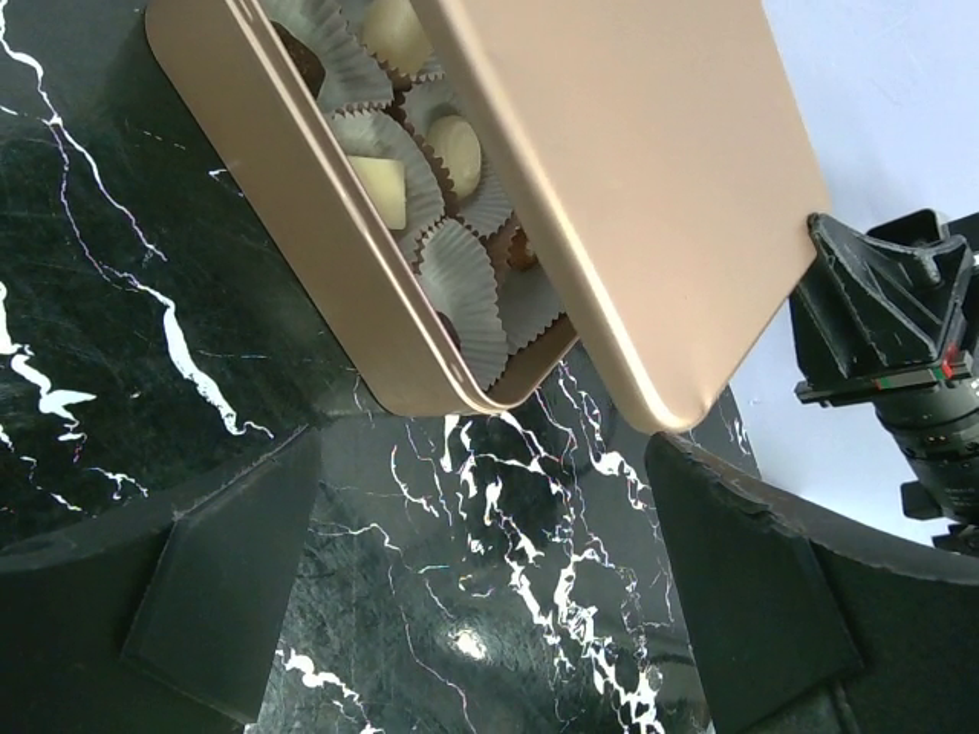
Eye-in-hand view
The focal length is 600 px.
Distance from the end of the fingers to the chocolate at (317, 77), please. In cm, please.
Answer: 16 centimeters.
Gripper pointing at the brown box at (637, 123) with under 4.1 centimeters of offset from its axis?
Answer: No.
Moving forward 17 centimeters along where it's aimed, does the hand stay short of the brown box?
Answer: No.
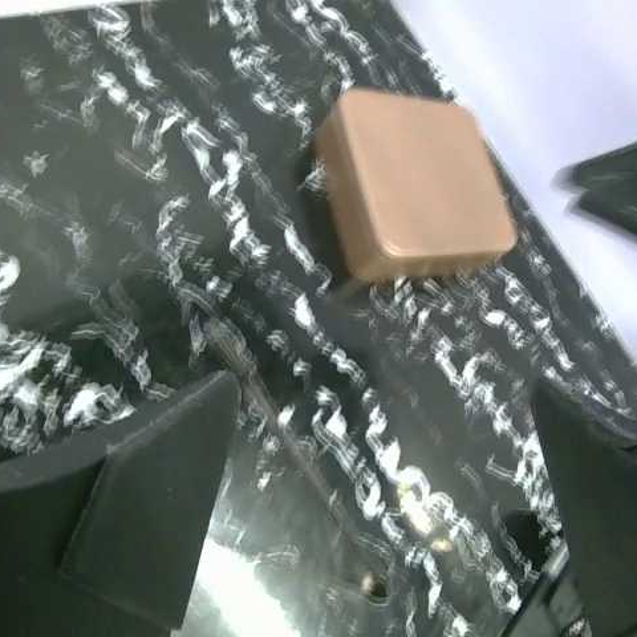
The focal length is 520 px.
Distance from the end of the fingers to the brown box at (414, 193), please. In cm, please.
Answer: 39 centimeters.
